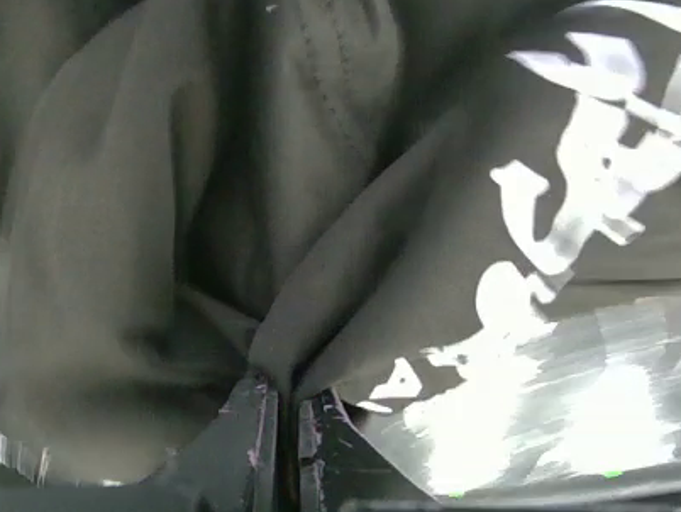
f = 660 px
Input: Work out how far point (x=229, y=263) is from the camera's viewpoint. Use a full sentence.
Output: In this image, the depth of point (x=229, y=263) is roughly 181 mm.
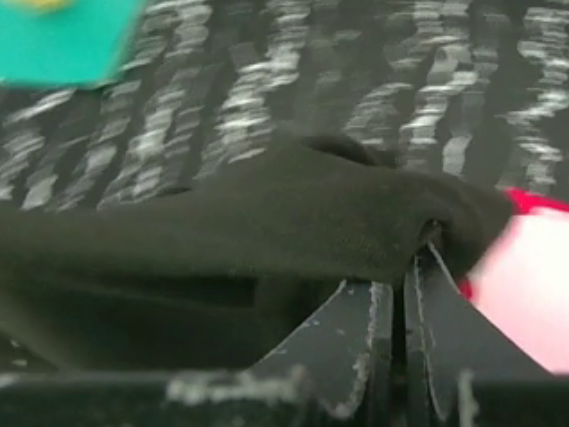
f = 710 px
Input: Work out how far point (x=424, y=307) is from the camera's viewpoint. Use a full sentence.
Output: In this image, the depth of point (x=424, y=307) is roughly 100 mm.
